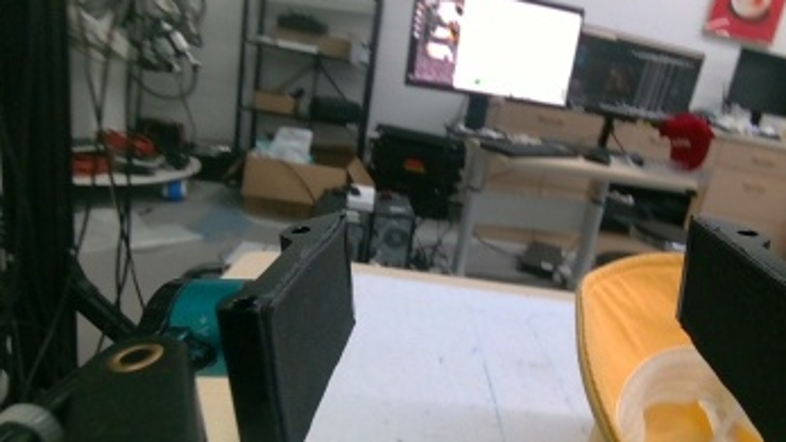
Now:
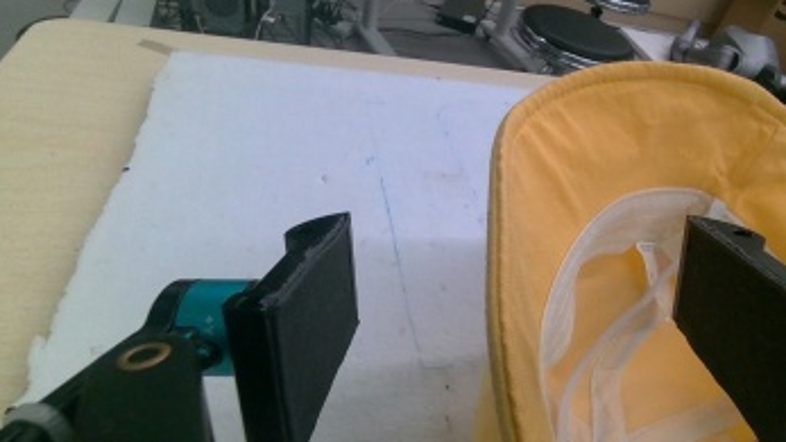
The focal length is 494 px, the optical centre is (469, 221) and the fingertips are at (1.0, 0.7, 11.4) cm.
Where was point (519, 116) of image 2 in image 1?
[592, 279]
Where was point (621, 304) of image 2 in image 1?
out of view
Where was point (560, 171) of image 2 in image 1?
[623, 317]
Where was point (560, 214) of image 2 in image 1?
[625, 346]
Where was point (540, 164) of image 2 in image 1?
[608, 310]
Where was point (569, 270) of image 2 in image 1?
[635, 388]
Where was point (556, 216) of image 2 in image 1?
[621, 346]
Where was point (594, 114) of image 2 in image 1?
[644, 286]
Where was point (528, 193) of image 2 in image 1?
[600, 323]
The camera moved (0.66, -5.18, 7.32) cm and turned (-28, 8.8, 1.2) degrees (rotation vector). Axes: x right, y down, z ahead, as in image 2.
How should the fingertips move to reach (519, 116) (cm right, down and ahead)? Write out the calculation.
Same point in image 1: (592, 279)
Lens distortion: small
Without the rotation = (592, 279) rotated by (28, -8.8, -1.2) degrees = (516, 28)
Shift in y = 28 - 116 = -88 px
Pixels from centre = 28 - 221 = -193 px
Depth = (focal length · move down - pixels from centre · move ahead) / shift = (494 · (-5.18) - (-193) · 7.32) / (-88) = (-2558.92 - (-1412.76)) / (-88) = -1146.16 / (-88) = 13.0 cm
Right of the camera = (x - centre x) · depth / focal length = (519 - 469) · 13.0 / 494 = 1.3 cm
Down from the camera = (y - centre y) · depth / focal length = (116 - 221) · 13.0 / 494 = -2.8 cm
From the fingertips = (right, down, depth) - fingertips = (1.3, -2.8, 13.0) - (1.0, 0.7, 11.4) = (0.3, -3.5, 1.6) cm
Between the fingers? no
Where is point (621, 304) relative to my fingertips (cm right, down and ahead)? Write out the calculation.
Same point in image 1: out of view, so can't triangulate
Depth ≈ 20.3 cm
Right of the camera = (x - centre x) · depth / focal length = (621 - 469) · 20.3 / 494 = 6.2 cm
Down from the camera = (y - centre y) · depth / focal length = (304 - 221) · 20.3 / 494 = 3.4 cm
From the fingertips = (right, down, depth) - fingertips = (6.2, 3.4, 20.3) - (1.0, 0.7, 11.4) = (5.2, 2.7, 8.9) cm
Between the fingers? no
